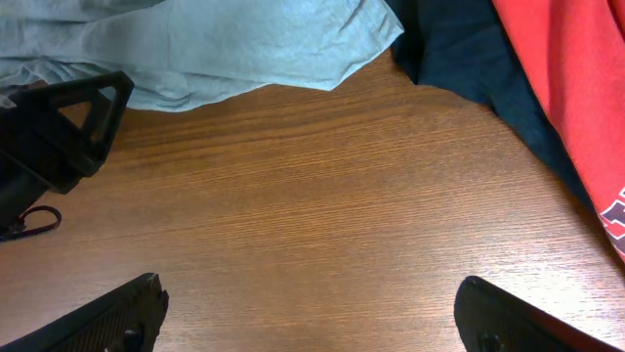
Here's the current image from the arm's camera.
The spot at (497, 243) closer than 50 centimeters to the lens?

yes

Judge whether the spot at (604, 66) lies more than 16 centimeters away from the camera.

yes

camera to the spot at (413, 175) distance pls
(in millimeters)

around 282 millimeters

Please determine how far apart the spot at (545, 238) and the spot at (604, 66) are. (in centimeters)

around 14.0 centimeters

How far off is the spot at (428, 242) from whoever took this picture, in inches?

around 11.2 inches

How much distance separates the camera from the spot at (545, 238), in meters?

around 0.270 meters

